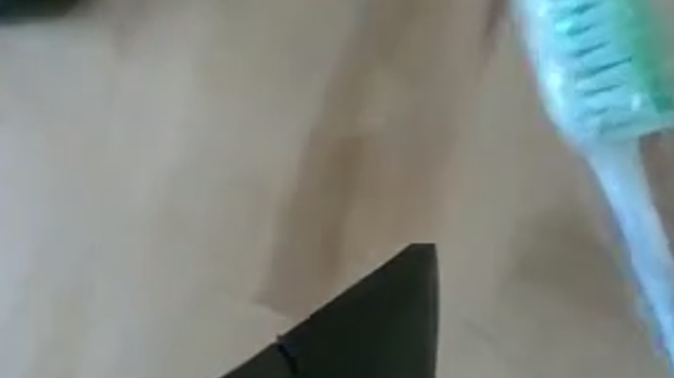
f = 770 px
farther of pixel (419, 291) and pixel (450, 105): pixel (450, 105)
estimated depth of pixel (270, 69): 12.9 cm
pixel (284, 268) z-depth: 13.3 cm
pixel (422, 197) distance from lens: 12.4 cm
distance from pixel (284, 268) to pixel (270, 69): 3.3 cm
